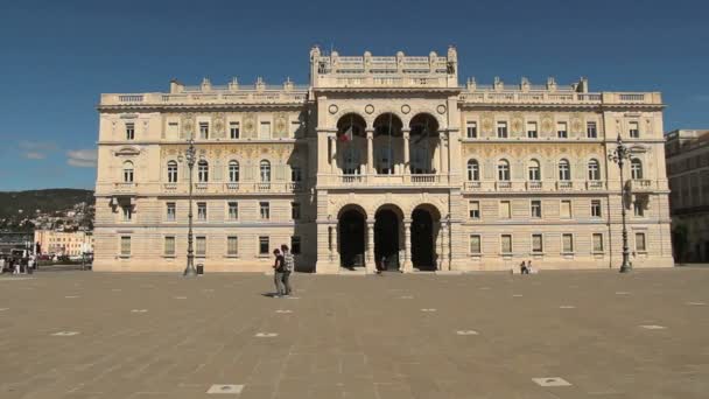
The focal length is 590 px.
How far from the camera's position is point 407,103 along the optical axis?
180 feet

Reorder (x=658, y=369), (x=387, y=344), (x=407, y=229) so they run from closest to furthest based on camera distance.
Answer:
(x=658, y=369) < (x=387, y=344) < (x=407, y=229)

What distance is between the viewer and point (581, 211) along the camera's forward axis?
59125 mm

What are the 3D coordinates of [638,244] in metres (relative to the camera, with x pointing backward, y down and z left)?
(-59.19, 4.54, -28.72)

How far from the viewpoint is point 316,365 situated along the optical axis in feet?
32.5

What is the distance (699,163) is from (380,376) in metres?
80.5

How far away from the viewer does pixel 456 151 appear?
5403 centimetres

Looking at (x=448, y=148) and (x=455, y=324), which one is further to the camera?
(x=448, y=148)

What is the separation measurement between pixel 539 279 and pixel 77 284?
29364mm

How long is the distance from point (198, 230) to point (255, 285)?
26.6m

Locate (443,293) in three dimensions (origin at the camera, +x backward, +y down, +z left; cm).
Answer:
(-2683, 430, -409)

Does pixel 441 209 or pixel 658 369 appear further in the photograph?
pixel 441 209

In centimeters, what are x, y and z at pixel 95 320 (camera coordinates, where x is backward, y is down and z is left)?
(-1634, 337, 725)

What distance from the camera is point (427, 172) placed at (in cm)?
5800

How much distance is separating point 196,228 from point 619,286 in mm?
41670

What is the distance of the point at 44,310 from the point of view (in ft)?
62.2

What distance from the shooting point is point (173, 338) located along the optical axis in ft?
42.2

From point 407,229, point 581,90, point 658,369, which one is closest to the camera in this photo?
point 658,369

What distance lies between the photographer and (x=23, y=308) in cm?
1981

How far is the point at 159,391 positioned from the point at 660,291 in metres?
24.6

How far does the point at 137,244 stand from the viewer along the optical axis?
5869 centimetres

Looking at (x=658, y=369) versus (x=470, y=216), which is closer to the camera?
(x=658, y=369)

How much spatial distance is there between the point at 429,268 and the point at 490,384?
48.2m
